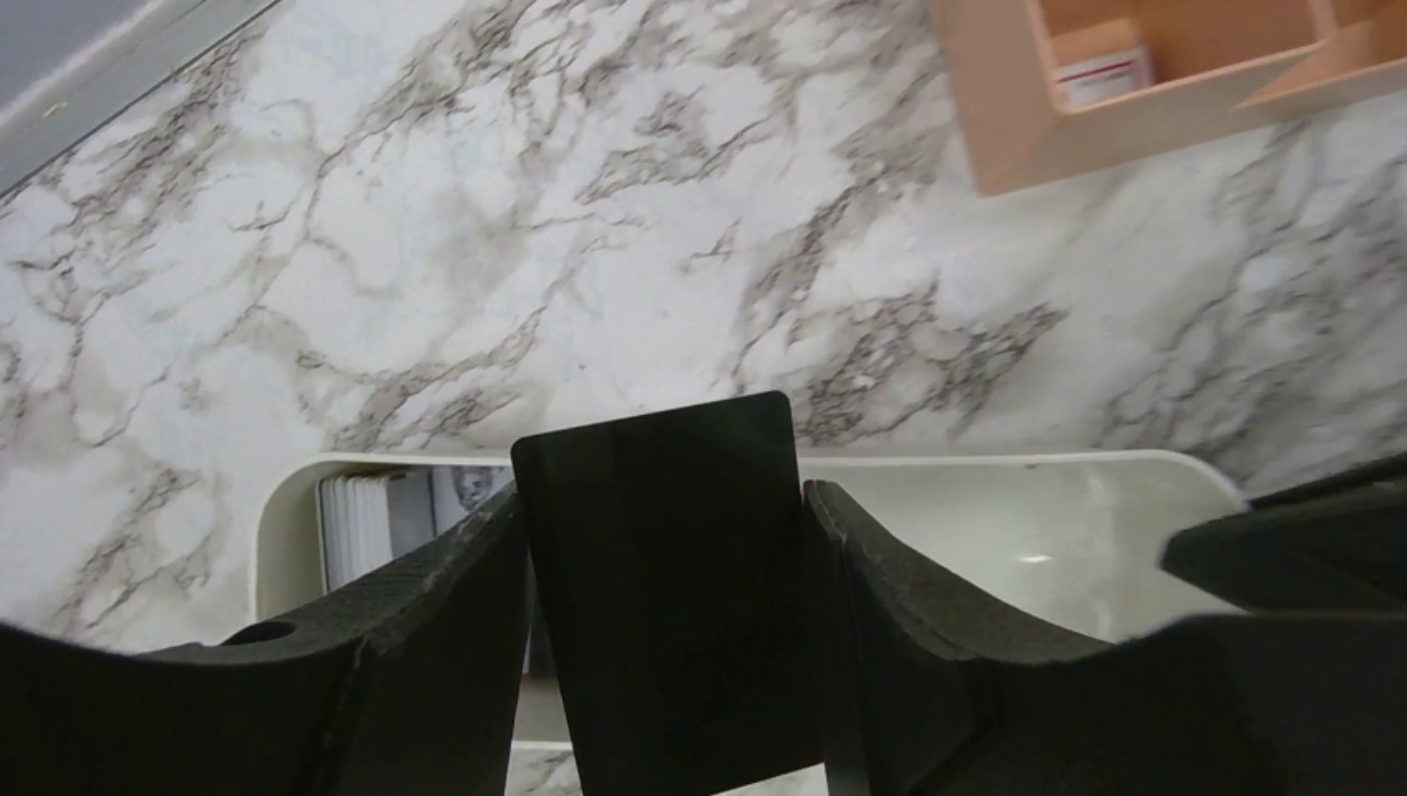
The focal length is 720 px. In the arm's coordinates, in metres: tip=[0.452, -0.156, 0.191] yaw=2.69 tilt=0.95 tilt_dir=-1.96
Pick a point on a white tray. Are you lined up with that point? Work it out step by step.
White tray: at (1052, 523)
Where the gripper would land if lowered straight down: (675, 497)
Gap right in the image: about 0.142 m
Gap up in the image: about -0.019 m
Image right, in the arm's axes = (cos(yaw), sin(yaw)) = (cos(2.69), sin(2.69)) = (-0.900, 0.436)
Image up, in the arm's axes = (-sin(yaw), cos(yaw)) = (-0.436, -0.900)
Move = gap right * image right + gap up * image up = 0.142 * (-0.900, 0.436) + (-0.019) * (-0.436, -0.900) = (-0.120, 0.079) m
New position = tip + move = (0.452, -0.156) + (-0.120, 0.079) = (0.332, -0.077) m
Distance to move = sqrt((-0.120)^2 + 0.079^2) = 0.144 m
Lined up (within 0.02 m)? 0.144 >= 0.02, so no
